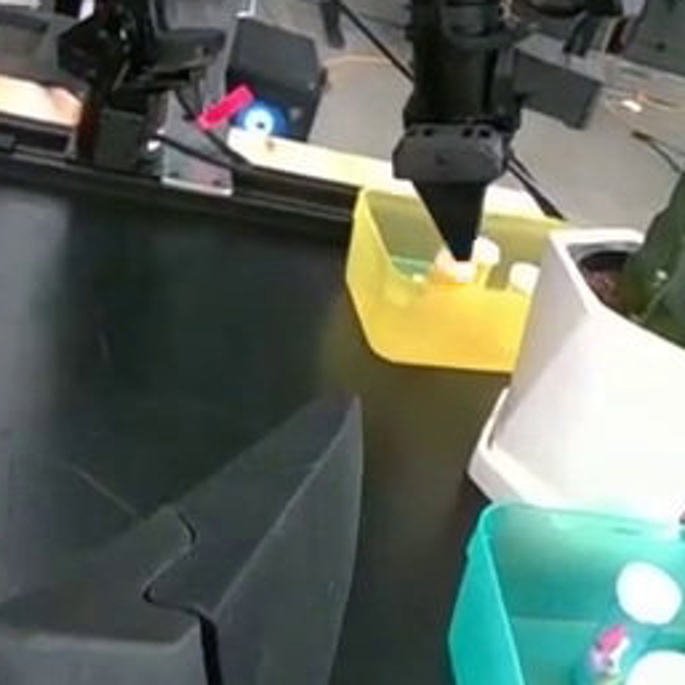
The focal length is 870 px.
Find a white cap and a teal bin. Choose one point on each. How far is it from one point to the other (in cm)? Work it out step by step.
White cap: at (646, 587), depth ≈ 36.2 cm
Teal bin: at (545, 555), depth ≈ 38.9 cm
Difference in the image plane ≈ 4.1 cm
Depth difference = 38.9 - 36.2 = 2.7 cm
Straight-line distance = √(difference in the image plane² + depth difference²) = √(4.1² + 2.7²) = 4.9 cm
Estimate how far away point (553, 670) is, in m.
0.387
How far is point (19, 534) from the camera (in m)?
0.355
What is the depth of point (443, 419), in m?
0.518
